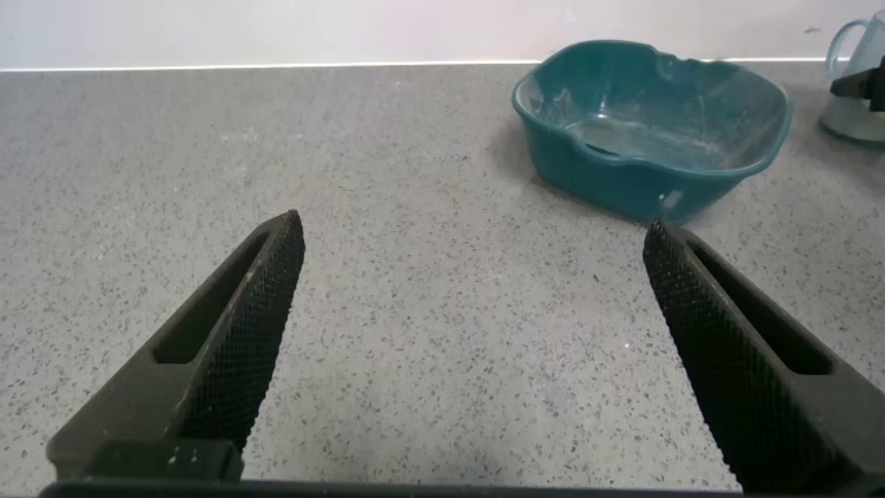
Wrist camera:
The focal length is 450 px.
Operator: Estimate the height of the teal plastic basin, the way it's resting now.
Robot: It's 7.5 cm tall.
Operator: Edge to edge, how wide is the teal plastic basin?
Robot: roughly 18.7 cm
